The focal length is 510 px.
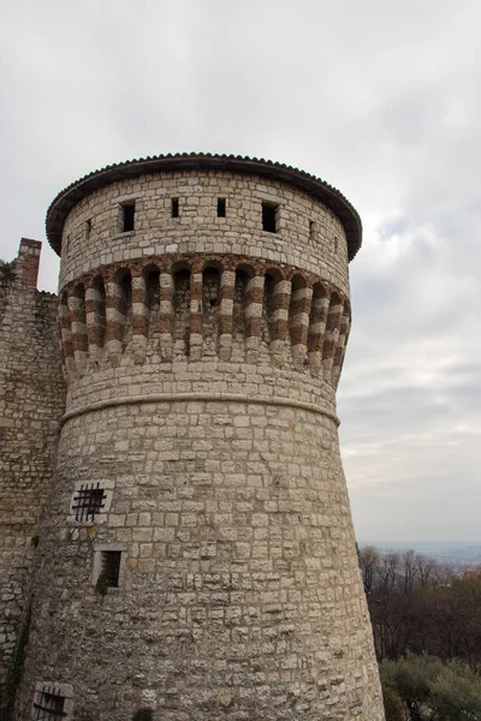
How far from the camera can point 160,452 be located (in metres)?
7.91

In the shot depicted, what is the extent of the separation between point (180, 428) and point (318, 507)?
2612mm

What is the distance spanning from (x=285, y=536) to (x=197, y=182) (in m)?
6.13

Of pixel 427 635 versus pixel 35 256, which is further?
pixel 427 635

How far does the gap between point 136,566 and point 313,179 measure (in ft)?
23.9

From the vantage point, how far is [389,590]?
45156mm

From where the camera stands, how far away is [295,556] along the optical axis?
7.73 meters

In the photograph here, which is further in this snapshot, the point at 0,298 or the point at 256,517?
the point at 0,298

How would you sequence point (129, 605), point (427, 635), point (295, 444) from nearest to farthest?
1. point (129, 605)
2. point (295, 444)
3. point (427, 635)

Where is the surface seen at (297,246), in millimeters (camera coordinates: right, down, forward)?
(1030, -2050, 9242)

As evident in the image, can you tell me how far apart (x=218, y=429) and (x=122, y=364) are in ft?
6.62

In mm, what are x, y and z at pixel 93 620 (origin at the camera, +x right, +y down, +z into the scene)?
(-2118, 3743, 7367)

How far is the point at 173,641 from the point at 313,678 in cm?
209

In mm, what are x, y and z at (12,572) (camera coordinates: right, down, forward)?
(-4485, 4178, 10086)

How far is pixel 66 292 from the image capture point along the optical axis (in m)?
9.69

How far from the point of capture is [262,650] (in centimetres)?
704

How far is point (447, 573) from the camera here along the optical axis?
234ft

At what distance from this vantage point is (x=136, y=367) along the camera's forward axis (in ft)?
27.8

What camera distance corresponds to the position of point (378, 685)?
340 inches

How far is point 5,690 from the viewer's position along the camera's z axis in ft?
29.3

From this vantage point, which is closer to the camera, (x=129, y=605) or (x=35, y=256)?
(x=129, y=605)

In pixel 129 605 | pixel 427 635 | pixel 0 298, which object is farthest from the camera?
pixel 427 635

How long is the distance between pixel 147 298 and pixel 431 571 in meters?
69.3
